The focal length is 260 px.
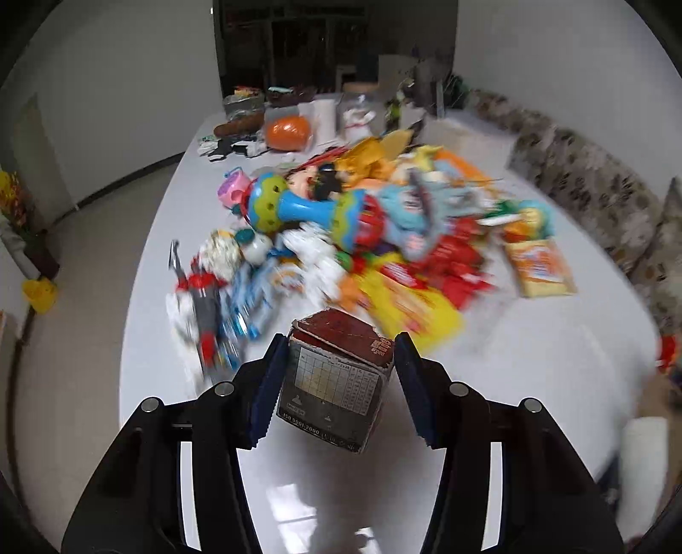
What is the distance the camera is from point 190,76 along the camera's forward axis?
5.895 feet

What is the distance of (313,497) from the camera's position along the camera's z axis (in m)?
0.147

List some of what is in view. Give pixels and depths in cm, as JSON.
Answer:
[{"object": "bare white tabletop", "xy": [533, 362], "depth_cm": 21.3}]

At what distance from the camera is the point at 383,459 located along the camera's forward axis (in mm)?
168

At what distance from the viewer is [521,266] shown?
0.923 ft

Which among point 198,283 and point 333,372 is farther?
point 198,283

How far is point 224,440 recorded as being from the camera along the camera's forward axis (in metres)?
0.053

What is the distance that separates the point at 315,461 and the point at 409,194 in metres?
0.277

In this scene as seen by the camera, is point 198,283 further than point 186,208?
No

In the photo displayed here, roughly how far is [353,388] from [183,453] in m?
0.188

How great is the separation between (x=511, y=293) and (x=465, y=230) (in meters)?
0.107

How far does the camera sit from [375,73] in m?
3.123

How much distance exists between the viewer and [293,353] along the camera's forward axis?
0.115 m

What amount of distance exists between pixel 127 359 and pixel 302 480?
233mm

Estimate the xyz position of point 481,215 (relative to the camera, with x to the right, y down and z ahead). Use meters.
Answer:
(0.158, -0.070, 0.266)

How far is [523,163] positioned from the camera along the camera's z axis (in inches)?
48.44

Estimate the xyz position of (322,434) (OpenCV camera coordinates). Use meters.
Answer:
(-0.010, 0.077, 0.111)

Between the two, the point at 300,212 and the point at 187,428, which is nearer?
the point at 187,428
